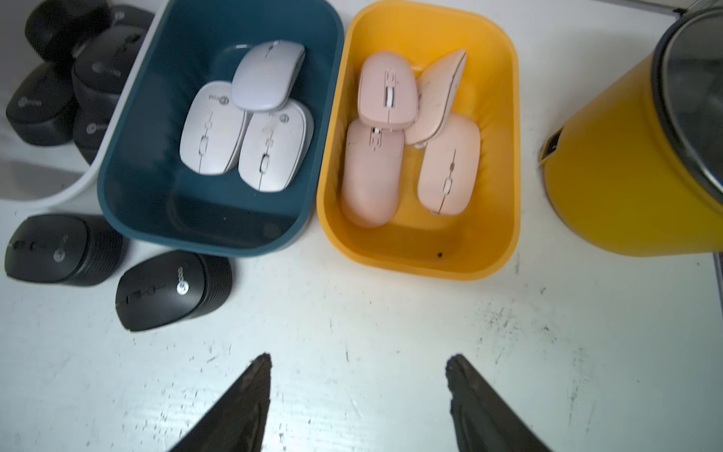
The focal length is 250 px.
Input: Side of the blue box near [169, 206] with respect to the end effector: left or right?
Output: Left
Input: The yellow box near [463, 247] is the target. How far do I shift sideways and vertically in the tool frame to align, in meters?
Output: Right by 0.103 meters, down by 0.047 meters
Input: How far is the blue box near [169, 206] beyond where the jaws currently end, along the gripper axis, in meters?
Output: 0.164 meters
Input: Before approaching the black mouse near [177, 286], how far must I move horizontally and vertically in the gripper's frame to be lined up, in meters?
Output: Left by 0.154 meters, down by 0.050 meters
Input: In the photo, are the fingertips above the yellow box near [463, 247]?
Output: No
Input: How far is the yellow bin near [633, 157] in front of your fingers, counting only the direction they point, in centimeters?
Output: 12.8 centimeters
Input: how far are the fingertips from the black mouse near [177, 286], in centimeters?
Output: 19.2 centimeters
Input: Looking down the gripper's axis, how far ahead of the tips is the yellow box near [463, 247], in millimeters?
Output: 157 millimeters
